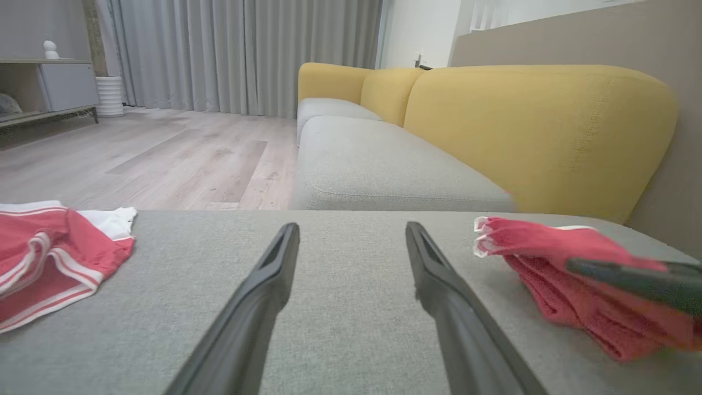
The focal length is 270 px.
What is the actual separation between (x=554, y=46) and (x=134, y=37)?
3875 millimetres

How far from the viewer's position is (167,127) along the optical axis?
233.7 cm

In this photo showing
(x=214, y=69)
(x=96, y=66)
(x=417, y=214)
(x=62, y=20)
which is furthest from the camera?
(x=214, y=69)

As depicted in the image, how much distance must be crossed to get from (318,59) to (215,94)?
1.325 m

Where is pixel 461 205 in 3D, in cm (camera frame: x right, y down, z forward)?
(26.1, -1.0, 63.3)

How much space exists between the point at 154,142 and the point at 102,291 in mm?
2119

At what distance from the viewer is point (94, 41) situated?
227.8 cm

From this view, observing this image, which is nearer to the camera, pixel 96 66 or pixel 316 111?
pixel 316 111

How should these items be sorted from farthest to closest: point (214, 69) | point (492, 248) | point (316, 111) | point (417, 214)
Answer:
point (214, 69), point (316, 111), point (417, 214), point (492, 248)

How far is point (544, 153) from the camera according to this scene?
682 millimetres

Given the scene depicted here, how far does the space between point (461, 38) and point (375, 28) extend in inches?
80.91

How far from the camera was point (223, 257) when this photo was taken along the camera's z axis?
27.4 cm

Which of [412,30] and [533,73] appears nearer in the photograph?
[533,73]

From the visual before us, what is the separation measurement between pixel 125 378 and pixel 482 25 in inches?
82.74

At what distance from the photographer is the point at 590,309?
0.709ft

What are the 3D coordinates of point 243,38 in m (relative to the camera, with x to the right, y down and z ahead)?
(-1.238, -1.971, 3.029)

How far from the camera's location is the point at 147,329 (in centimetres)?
19.0

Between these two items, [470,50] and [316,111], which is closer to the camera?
[470,50]

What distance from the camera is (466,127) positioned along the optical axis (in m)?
1.008

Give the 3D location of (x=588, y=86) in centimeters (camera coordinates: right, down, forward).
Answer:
(55.4, -28.6, 60.0)

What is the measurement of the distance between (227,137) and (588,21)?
7.516 ft

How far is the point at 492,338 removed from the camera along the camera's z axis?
2.38 inches

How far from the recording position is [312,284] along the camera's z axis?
24.9 cm
